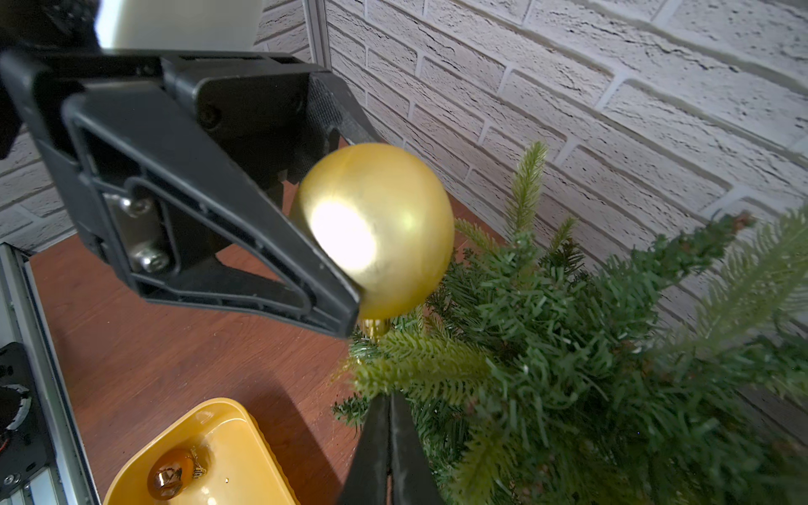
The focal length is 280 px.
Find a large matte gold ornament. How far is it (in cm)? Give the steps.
Position in the image: (371, 205)
Edge pixels: (334, 152), (430, 293)
Apparent size = sqrt((430 - 334)^2 + (293 - 152)^2) = 171 px
Actual size: about 5.4 cm
Distance from the camera = focal length * actual size / apparent size = 280 * 5.4 / 171 = 8.8 cm
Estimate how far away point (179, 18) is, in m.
0.095
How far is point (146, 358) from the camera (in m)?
0.441
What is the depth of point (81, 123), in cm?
6.9
